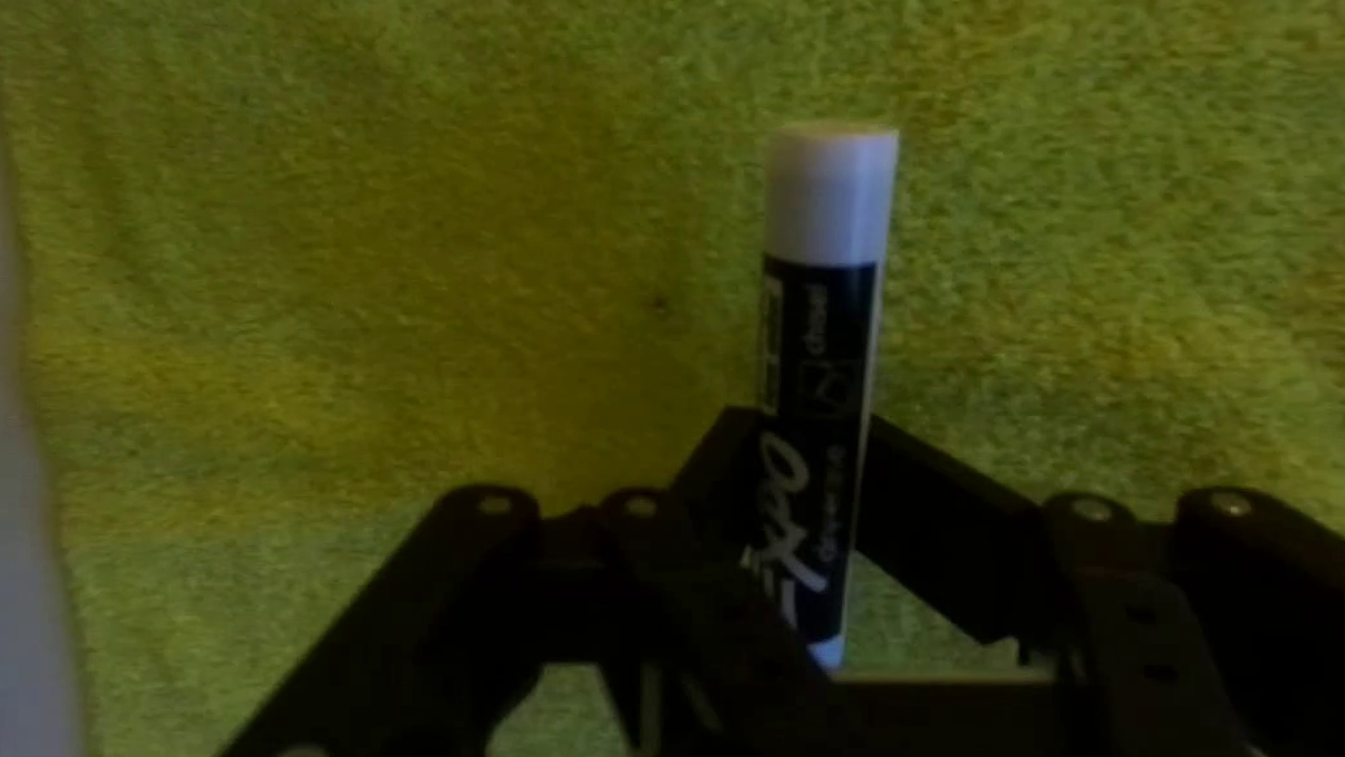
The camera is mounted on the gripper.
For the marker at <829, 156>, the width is 1.6 cm.
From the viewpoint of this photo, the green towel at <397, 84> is 18.6 cm away.
